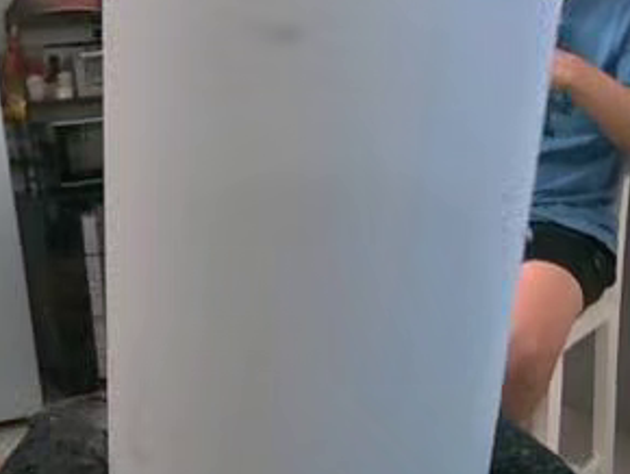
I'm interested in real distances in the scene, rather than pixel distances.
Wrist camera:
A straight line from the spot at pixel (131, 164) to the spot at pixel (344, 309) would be 0.02 m long.
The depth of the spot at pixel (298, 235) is 0.06 m.
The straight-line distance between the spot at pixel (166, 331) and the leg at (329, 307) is 0.01 m.
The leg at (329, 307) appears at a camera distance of 0.06 m.
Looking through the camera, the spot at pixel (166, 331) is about 0.06 m away.
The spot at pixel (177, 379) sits 0.06 m from the camera.
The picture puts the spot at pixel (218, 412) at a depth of 0.06 m.
